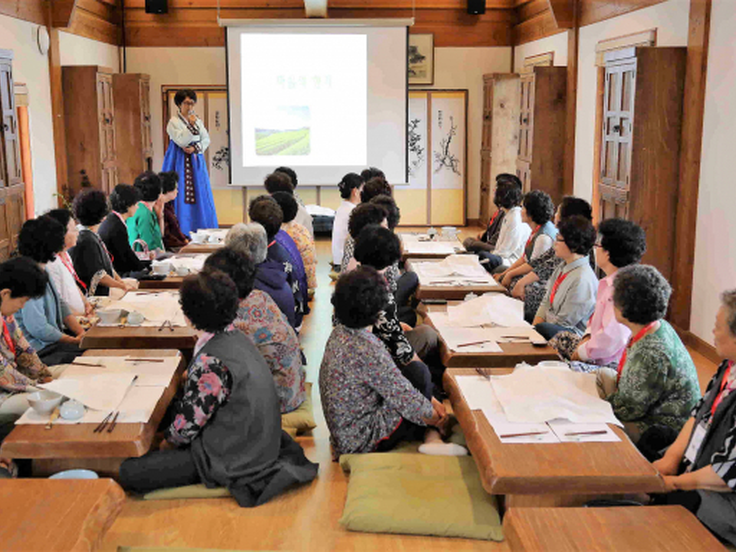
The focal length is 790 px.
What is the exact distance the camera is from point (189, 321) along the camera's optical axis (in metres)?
2.71

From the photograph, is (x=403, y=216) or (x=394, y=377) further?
(x=403, y=216)

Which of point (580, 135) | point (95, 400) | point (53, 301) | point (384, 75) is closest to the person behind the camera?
point (95, 400)

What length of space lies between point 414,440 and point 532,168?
537 cm

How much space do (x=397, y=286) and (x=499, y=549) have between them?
2220mm

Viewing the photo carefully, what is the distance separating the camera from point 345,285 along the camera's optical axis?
9.31ft

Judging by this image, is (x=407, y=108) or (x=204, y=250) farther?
(x=407, y=108)

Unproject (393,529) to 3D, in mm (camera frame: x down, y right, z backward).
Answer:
(836, 83, -2615)

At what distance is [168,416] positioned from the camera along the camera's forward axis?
10.6ft

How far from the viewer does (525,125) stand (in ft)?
27.3

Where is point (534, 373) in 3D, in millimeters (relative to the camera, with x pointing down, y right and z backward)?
(334, 571, -2739)

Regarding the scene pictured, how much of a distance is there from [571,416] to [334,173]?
726cm

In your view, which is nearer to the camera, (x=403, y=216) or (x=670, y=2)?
(x=670, y=2)

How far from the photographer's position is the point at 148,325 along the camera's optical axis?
3425 mm

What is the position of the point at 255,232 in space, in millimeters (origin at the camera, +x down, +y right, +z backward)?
(-207, -534, -3740)

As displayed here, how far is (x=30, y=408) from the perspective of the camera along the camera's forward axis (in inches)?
101

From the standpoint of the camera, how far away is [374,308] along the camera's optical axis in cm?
282

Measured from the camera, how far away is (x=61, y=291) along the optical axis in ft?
12.3

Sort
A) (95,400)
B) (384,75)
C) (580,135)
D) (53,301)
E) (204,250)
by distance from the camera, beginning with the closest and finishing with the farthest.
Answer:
(95,400)
(53,301)
(204,250)
(580,135)
(384,75)

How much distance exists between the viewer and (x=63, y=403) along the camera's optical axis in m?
2.58

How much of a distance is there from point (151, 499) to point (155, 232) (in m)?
3.15

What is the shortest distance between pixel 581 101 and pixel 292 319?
4558 millimetres

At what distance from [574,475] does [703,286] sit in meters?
3.40
